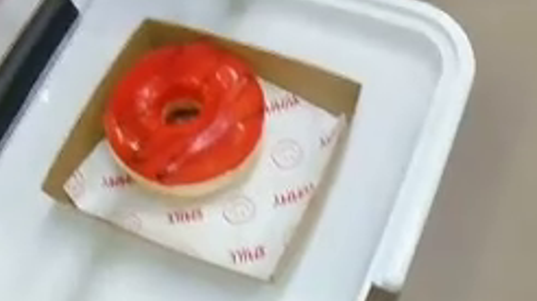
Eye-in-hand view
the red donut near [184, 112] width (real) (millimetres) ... 93
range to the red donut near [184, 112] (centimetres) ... 46
